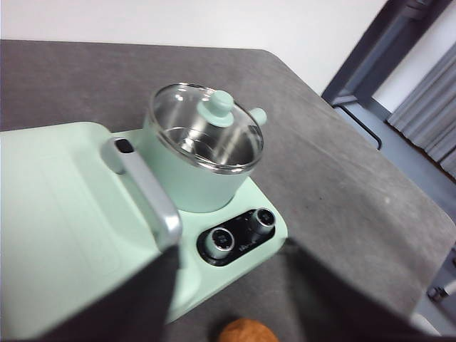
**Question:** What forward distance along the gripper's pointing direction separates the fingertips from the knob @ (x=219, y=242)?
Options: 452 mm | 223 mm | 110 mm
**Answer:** 223 mm

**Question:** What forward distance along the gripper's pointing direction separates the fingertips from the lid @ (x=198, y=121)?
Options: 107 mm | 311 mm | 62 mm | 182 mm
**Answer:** 311 mm

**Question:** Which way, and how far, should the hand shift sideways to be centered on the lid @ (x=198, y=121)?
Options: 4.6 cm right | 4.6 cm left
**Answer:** 4.6 cm left

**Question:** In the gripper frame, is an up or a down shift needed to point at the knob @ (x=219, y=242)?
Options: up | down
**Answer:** down

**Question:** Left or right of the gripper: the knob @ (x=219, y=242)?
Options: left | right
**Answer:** left

